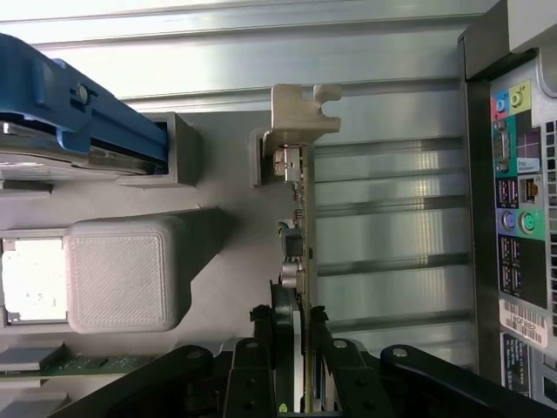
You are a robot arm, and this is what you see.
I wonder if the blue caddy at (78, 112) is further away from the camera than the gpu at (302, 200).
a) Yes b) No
b
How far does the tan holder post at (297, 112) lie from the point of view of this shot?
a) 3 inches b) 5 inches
b
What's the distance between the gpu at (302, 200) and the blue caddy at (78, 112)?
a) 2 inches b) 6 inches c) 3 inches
c
